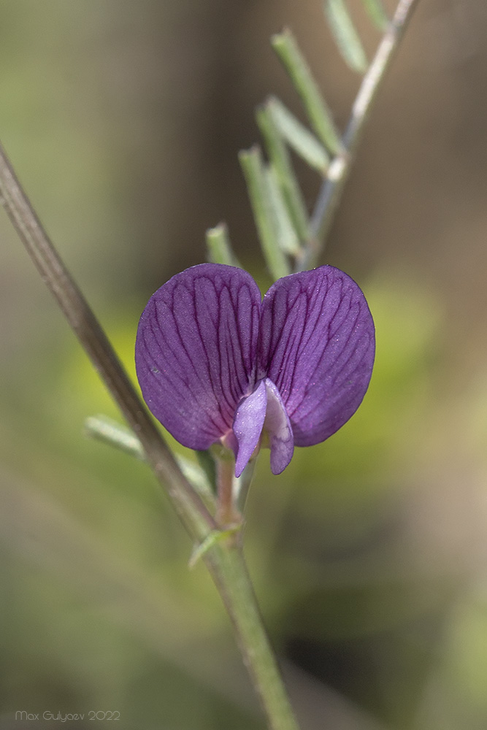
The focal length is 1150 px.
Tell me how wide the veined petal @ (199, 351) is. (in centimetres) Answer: 0.7
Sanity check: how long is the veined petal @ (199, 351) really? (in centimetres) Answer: 1.1
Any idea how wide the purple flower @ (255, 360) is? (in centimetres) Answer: 1.5
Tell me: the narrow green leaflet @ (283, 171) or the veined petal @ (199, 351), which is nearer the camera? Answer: veined petal
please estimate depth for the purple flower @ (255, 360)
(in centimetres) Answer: 7.4
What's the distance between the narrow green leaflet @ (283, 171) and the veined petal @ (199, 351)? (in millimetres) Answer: 29
